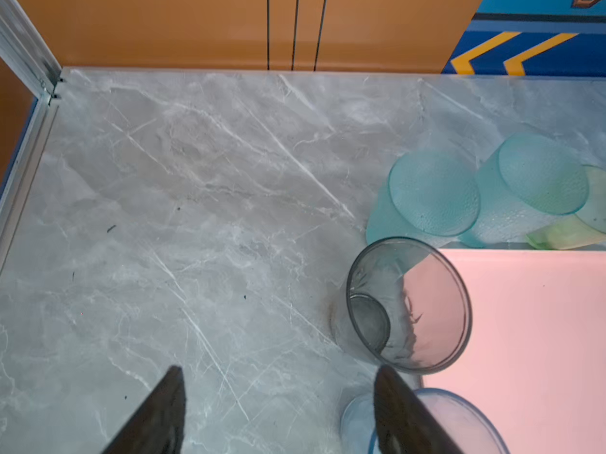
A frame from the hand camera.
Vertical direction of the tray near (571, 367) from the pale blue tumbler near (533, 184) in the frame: down
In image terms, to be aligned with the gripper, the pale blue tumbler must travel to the left.
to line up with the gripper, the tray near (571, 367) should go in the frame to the left.
